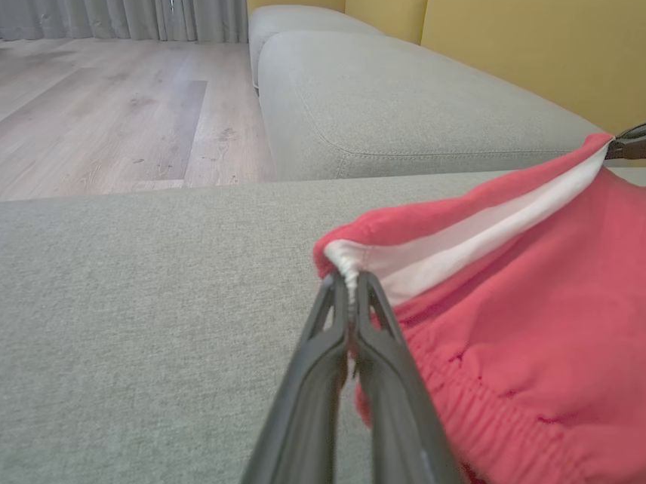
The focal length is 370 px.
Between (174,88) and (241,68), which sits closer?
(174,88)

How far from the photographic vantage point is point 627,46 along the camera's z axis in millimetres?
633

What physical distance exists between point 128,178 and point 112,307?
3.460ft

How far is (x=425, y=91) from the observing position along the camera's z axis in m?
0.659

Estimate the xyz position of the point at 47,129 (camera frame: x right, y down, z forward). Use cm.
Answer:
(-99.7, -41.0, 139.3)

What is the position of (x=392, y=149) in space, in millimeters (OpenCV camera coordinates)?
(95, -126, 504)

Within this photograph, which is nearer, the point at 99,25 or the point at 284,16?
the point at 284,16

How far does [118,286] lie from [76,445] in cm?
8.7

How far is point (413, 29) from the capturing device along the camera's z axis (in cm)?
146.8

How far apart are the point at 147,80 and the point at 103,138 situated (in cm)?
85.8

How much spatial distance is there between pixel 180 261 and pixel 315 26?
149.5 cm

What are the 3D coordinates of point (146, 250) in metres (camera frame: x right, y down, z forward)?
(-0.106, 0.005, 0.230)

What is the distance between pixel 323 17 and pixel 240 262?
6.088 feet

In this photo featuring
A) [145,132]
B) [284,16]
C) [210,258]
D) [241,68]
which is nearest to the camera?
[210,258]

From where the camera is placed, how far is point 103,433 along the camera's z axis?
135mm

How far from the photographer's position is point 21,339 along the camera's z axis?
0.559 feet

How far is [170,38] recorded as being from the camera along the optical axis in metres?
3.066

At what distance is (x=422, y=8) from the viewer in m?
1.411

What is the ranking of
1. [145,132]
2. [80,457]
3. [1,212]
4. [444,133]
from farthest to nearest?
1. [145,132]
2. [444,133]
3. [1,212]
4. [80,457]

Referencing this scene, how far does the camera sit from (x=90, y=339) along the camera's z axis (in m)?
0.170

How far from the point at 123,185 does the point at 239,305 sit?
103.1 cm

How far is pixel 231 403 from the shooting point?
0.474 ft

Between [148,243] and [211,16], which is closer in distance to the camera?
[148,243]
